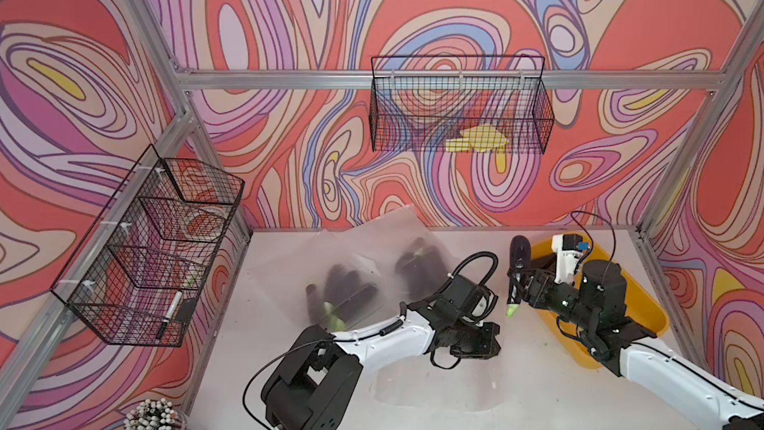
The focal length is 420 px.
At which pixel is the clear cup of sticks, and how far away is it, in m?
(157, 427), 0.693 m
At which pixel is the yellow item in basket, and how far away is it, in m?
(479, 138), 0.927 m
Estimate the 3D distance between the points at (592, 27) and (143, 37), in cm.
89.7
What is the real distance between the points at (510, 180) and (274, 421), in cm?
86.1
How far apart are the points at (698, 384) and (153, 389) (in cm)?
96.3
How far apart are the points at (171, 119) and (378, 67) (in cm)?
46.8
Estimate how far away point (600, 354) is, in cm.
63.2
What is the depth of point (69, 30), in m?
0.659
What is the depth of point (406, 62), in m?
0.910
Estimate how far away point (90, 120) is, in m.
0.694
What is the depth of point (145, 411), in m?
0.701
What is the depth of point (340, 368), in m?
0.497
